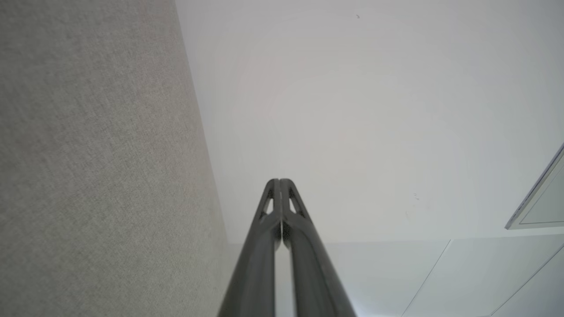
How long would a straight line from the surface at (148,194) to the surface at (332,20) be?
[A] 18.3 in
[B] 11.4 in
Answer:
A
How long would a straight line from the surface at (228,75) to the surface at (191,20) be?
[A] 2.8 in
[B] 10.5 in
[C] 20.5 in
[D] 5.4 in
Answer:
D
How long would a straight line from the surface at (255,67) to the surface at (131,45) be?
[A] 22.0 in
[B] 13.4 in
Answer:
B
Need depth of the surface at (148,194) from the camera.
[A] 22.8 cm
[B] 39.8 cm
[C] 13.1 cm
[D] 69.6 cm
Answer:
A
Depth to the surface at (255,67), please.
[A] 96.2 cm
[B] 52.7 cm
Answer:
B
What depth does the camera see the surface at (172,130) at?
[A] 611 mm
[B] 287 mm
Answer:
B
